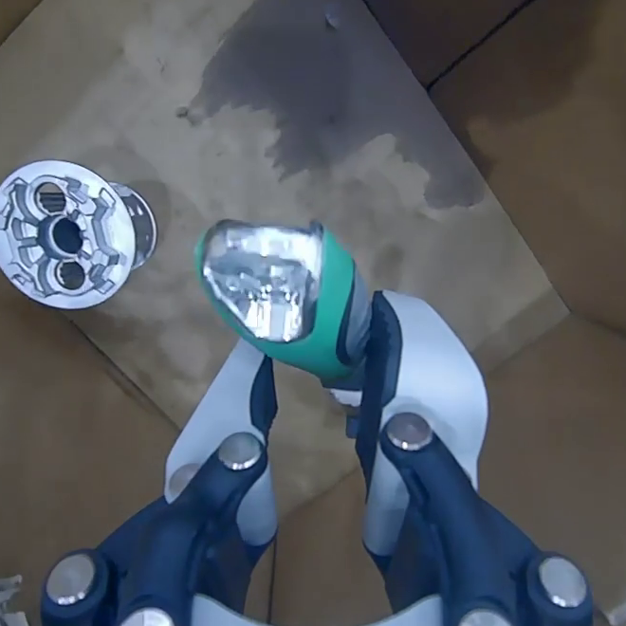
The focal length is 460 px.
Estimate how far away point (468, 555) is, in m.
0.07
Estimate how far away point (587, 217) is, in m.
0.17
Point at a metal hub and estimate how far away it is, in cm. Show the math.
Position in the image: (66, 232)
Opposite edges: (10, 175), (123, 284)
Apparent span = sqrt((123 - 10)^2 + (284 - 175)^2) = 157 px
Physical span: about 5.8 cm
Depth = focal length * physical span / apparent span = 460 * 5.8 / 157 = 17.0 cm
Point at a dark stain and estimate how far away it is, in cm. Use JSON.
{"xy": [285, 59], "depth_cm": 21.7}
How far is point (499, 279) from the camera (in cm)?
25.1
